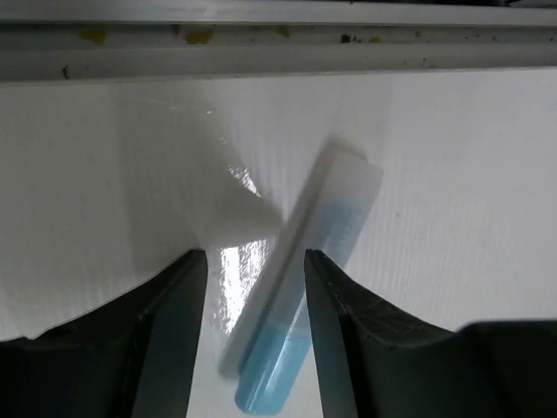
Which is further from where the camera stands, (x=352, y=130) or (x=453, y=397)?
(x=352, y=130)

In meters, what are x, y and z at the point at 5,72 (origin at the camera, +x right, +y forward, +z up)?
(-0.082, 0.115, 0.041)

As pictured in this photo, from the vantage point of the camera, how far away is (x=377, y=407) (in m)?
0.061

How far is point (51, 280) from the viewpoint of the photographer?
0.435ft

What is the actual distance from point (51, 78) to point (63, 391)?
0.103m

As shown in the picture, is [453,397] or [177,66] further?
[177,66]

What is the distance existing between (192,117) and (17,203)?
0.062m

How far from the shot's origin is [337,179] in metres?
0.166

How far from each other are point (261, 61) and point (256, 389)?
0.135m

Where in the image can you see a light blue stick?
(301, 289)

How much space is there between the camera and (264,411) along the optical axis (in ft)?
0.577

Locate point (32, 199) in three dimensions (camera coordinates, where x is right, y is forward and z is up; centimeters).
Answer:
(-7.8, 12.2, 0.3)

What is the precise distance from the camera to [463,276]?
0.721 feet

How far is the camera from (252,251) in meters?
0.160

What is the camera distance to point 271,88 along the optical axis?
0.142 m

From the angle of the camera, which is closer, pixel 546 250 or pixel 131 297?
pixel 131 297

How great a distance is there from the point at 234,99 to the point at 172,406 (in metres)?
0.098

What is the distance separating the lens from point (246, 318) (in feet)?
0.558
